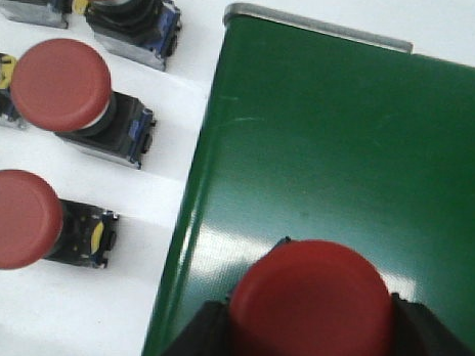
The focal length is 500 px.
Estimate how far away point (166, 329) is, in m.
0.192
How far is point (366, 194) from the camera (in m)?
0.204
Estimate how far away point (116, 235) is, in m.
0.263
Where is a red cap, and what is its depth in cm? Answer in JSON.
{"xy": [19, 205], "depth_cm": 18.9}
